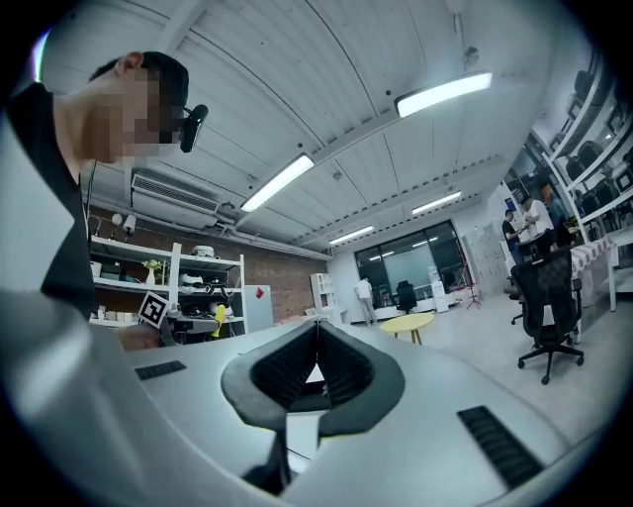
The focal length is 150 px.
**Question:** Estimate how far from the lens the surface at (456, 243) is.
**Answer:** 147.0 in or so.

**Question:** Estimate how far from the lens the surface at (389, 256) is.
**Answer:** 195.5 in or so.

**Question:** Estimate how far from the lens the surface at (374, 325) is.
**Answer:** 164.2 in or so.

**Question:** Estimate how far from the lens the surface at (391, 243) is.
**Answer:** 198.0 in or so.

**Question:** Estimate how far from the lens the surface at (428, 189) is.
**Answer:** 104.2 in or so.

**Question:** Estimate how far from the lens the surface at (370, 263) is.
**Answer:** 208.3 in or so.

